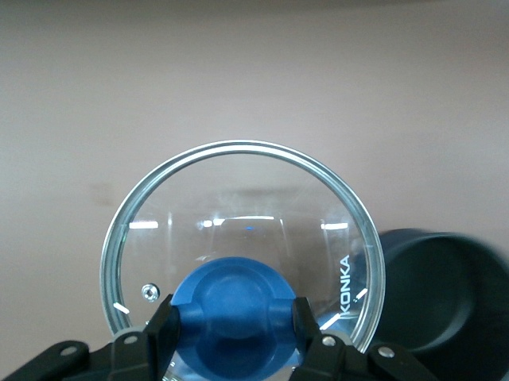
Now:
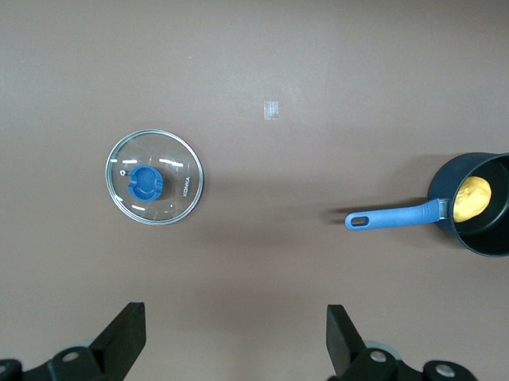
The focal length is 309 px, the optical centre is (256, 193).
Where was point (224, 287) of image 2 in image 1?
out of view
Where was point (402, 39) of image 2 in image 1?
[263, 90]
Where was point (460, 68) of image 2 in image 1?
[351, 120]
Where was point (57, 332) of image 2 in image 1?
out of view
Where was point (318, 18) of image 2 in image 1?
[149, 76]
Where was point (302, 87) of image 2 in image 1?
[138, 163]
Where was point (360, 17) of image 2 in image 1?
[204, 69]
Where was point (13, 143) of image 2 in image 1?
out of view
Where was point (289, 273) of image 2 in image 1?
out of view
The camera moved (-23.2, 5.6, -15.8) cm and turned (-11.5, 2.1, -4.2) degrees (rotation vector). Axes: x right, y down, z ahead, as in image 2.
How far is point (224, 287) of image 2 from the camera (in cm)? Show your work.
Match in image 1: out of view, so can't triangulate
Depth: about 59.1 cm
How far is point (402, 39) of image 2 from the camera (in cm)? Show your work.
Match in image 1: (263, 90)
Lens distortion: small
Without the rotation = (263, 90) rotated by (11.5, -2.1, 4.2) degrees = (262, 16)
Shift in x = 262 - 402 = -140 px
Pixels from centre = 262 - 256 = 6 px
Depth = (focal length * move right - pixels from centre * move ahead) / shift = (309 * (-23.2) - 6 * (-15.8)) / (-140) = (-7168.8 - (-94.8)) / (-140) = -7074 / (-140) = 50.5 cm
